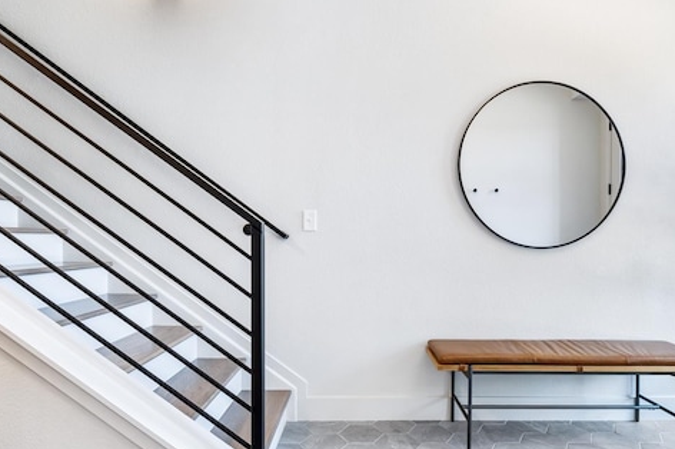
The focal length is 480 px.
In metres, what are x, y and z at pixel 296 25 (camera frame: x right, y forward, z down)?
(-0.22, 2.72, -1.10)

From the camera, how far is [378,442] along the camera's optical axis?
235 cm

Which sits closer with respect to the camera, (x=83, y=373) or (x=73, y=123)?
(x=83, y=373)

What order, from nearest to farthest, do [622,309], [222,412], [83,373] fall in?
[83,373] → [222,412] → [622,309]

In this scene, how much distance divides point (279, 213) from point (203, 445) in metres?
1.37

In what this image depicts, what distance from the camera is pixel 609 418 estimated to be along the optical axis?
2.53 m

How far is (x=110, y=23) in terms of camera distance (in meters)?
2.79

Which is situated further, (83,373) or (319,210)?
(319,210)

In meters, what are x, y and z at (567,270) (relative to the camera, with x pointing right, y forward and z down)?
(1.30, 2.62, 0.26)

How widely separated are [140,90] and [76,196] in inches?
26.7

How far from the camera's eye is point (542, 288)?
2625mm

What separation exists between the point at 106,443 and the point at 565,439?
2.06 m

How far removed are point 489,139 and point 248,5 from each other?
1.52 meters

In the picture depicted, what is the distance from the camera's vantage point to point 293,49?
2.72m

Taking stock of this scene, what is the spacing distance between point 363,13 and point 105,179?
66.4 inches

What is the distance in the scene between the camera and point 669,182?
2.57m

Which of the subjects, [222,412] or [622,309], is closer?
[222,412]

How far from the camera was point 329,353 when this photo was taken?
2.70 m

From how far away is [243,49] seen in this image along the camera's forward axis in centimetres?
274

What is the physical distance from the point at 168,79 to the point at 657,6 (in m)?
2.75

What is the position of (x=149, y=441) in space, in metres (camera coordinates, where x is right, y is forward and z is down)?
(-0.57, 1.53, 0.67)

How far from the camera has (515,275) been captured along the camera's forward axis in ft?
8.65

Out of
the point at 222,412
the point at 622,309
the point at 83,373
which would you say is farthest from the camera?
the point at 622,309
